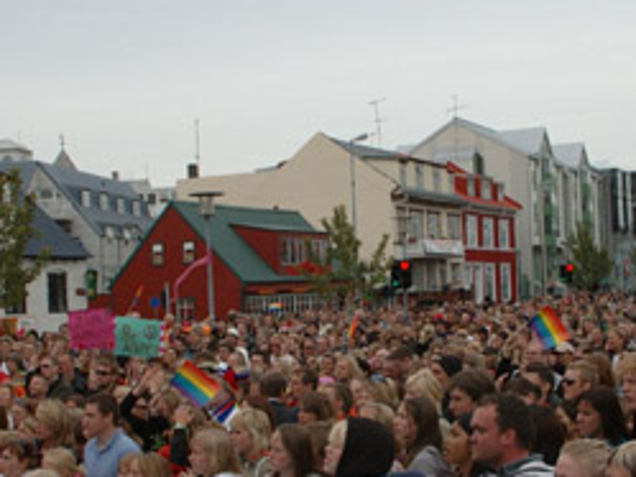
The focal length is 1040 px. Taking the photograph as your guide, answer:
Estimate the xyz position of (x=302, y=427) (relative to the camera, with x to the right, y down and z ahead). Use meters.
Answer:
(-0.08, 1.05, 5.77)

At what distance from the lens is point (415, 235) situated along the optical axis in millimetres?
63810

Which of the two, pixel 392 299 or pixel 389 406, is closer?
pixel 389 406

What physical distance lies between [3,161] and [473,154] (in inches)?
1293

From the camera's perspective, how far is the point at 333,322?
27958mm

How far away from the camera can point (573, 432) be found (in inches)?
282

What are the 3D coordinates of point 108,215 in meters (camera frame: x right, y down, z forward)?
(-13.39, -1.43, 68.00)

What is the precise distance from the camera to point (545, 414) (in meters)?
6.08

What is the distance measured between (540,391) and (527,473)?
2.95 metres

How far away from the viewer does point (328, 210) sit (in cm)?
6372

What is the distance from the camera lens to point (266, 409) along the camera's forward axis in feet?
31.1

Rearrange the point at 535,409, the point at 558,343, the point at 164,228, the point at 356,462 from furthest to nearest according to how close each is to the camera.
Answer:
1. the point at 164,228
2. the point at 558,343
3. the point at 535,409
4. the point at 356,462

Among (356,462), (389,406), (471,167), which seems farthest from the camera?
(471,167)

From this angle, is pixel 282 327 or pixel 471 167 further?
pixel 471 167

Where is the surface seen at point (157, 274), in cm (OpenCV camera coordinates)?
(-824, 187, 5426)

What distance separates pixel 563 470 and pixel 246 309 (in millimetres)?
47223

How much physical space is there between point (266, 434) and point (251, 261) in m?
46.4

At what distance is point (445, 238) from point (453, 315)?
4075 centimetres

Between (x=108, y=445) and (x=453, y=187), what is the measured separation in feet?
215

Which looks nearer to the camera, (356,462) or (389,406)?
(356,462)

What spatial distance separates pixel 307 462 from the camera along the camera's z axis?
5676 millimetres

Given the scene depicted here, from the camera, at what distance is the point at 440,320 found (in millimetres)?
24946

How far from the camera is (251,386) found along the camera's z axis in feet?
33.1
